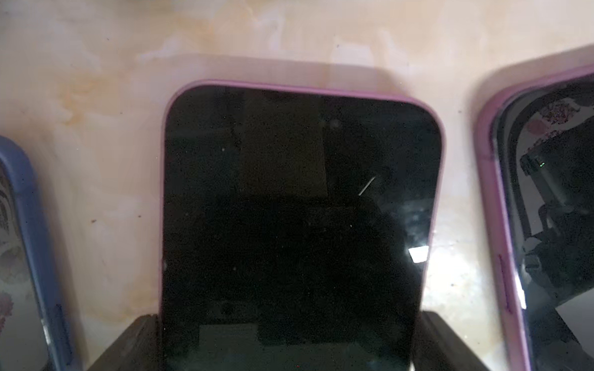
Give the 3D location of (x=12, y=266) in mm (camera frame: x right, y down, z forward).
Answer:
(-75, 20, 88)

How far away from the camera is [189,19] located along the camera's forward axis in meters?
0.083

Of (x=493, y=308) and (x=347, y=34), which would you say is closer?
(x=347, y=34)

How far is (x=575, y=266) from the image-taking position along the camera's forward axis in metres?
0.101

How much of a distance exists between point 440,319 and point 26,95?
0.124 metres

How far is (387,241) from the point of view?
3.54 inches

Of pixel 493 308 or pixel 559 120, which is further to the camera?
pixel 493 308

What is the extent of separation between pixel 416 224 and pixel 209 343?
62 millimetres

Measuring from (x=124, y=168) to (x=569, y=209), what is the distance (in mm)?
123

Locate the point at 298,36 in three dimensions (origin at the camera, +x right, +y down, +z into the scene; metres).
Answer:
(0.000, -0.037, 0.086)

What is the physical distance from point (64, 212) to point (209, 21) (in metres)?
0.065

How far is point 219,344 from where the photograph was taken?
0.095 m

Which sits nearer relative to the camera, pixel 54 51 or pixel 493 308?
pixel 54 51

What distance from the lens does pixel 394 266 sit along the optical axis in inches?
3.63

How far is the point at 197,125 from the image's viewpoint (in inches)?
3.09

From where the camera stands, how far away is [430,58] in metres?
0.089

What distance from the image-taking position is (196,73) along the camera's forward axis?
87 mm

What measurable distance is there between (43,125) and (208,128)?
49mm

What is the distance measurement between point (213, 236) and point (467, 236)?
0.243 ft

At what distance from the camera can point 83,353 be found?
0.347ft

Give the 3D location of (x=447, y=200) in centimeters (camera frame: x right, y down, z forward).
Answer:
(4.4, 0.4, 10.1)
